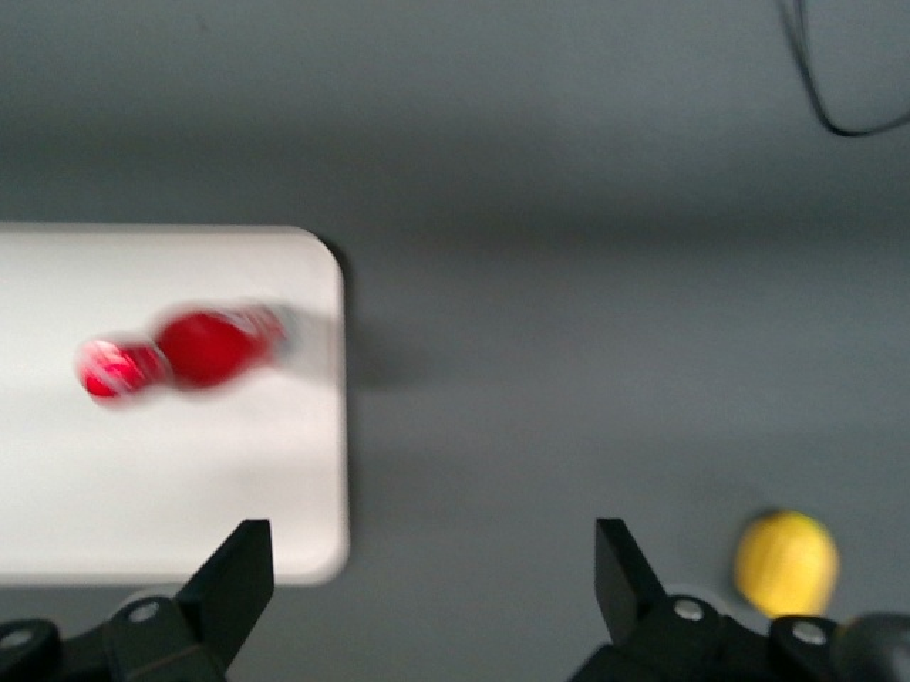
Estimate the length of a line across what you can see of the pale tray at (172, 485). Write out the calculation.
Physical span ≈ 27.4 cm
Edges: (174, 226), (174, 581)
Span in the image = 581 − 226 = 355 px
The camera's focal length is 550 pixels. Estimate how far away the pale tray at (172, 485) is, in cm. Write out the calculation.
Depth = focal length × physical span ÷ span in the image = 550 × 27.4 ÷ 355 = 42.5 cm
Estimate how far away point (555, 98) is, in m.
0.398
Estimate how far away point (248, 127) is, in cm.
39.2
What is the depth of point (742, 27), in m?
0.397
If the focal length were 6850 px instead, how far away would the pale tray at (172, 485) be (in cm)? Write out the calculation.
Depth = focal length × physical span ÷ span in the image = 6850 × 27.4 ÷ 355 = 528.7 cm
